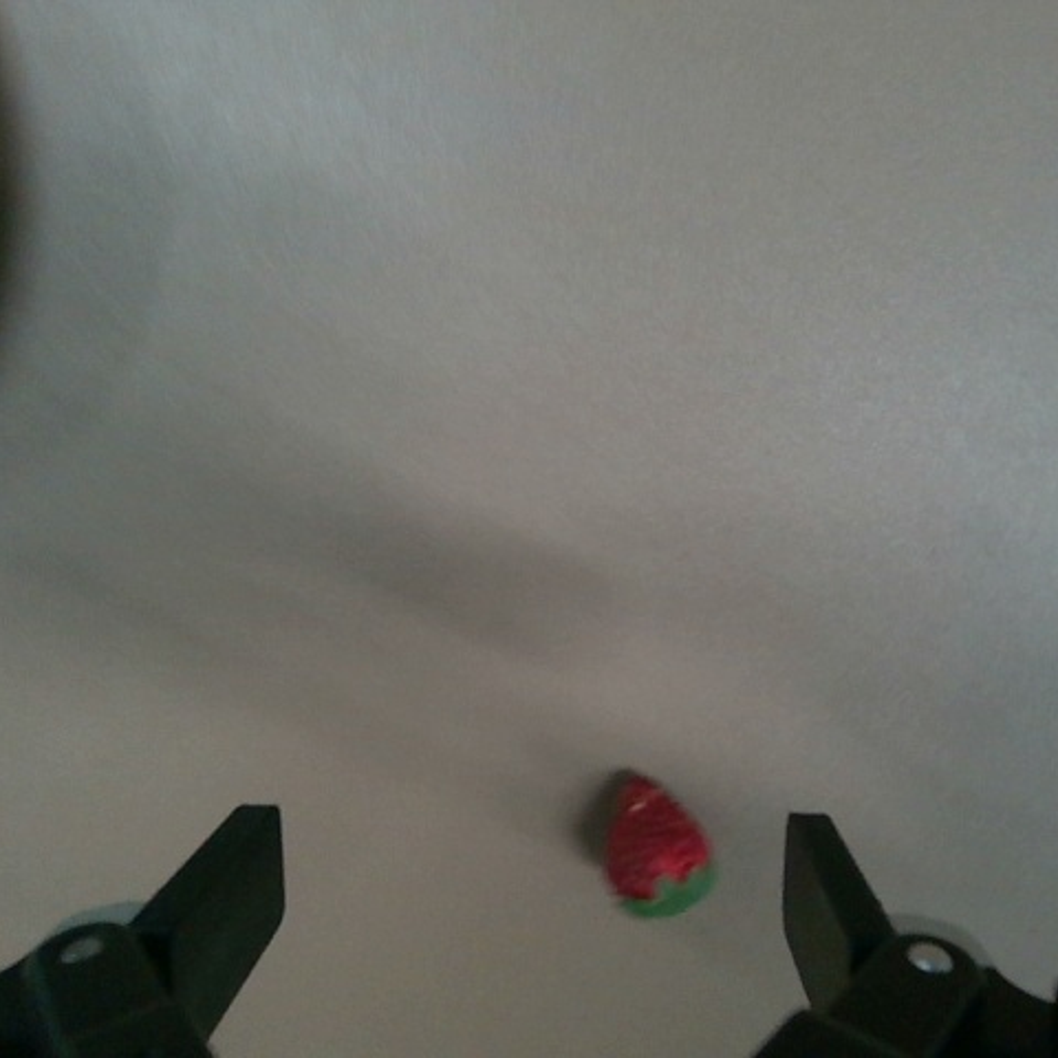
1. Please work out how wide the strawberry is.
The strawberry is roughly 3.2 centimeters across.
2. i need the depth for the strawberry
The strawberry has a depth from the camera of 23.6 centimeters.
